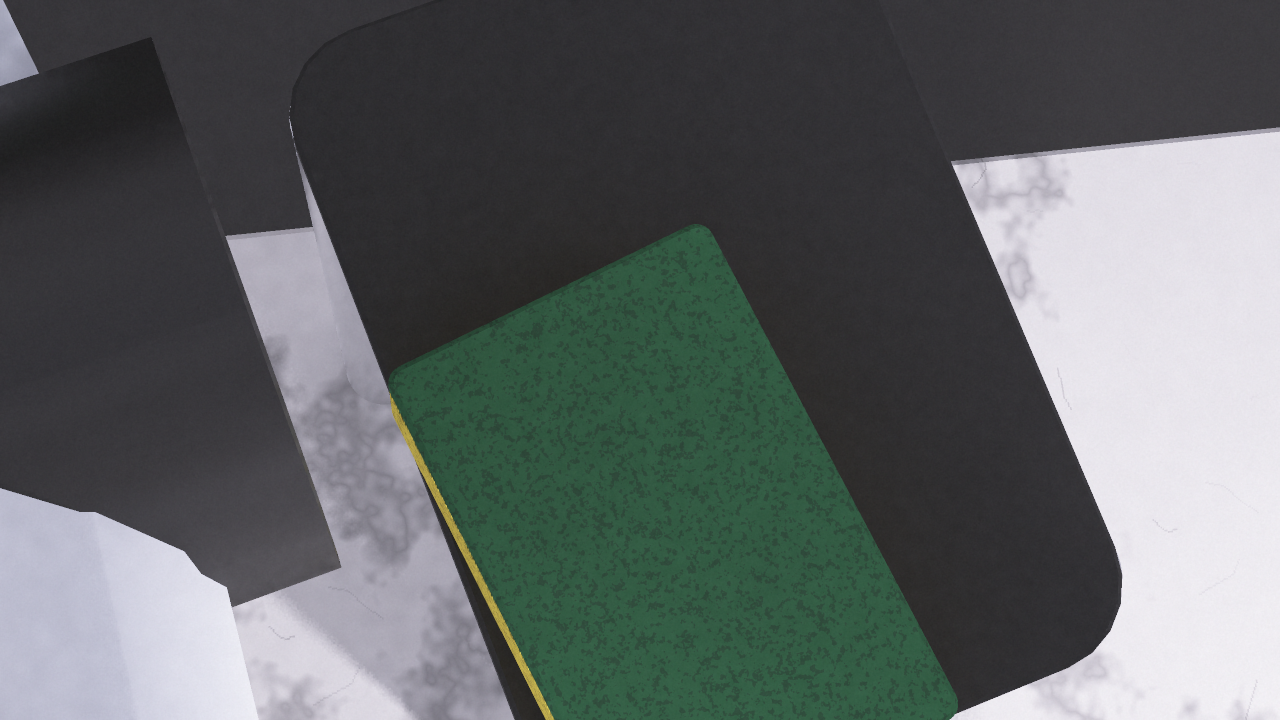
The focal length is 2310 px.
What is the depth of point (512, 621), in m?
0.41
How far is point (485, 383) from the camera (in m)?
0.41
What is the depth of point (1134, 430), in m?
0.74
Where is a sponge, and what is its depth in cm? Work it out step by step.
Pixel: (661, 507)
Endpoints: (501, 629), (833, 463)
Size in the image = sqrt((833 - 501)**2 + (629 - 463)**2) = 371 px
Physical size ~ 6.6 cm
Distance = focal length * physical size / size in the image = 2310 * 6.6 / 371 = 41.1 cm
